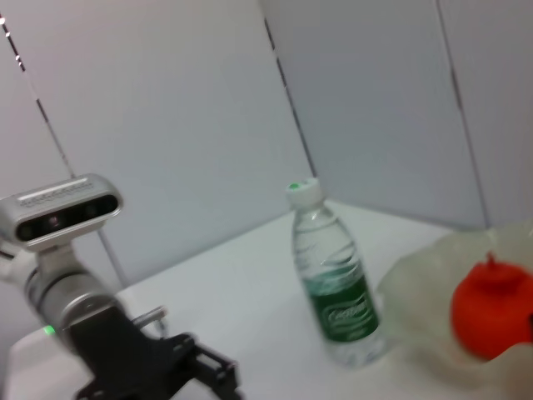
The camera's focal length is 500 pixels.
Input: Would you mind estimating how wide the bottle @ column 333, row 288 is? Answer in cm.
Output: Approximately 5.8 centimeters.
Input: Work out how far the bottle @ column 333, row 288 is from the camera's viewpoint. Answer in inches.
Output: Approximately 17.2 inches.
